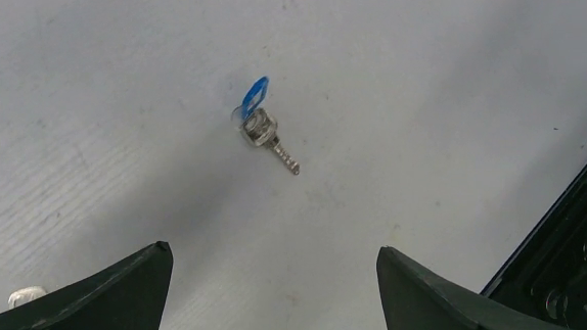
In this image, the blue tag at pixel <257, 93> sits on the gripper's left.
Only counting the approach direction, the blue tag at pixel <257, 93> is forward of the fingertip plane by 6 inches.
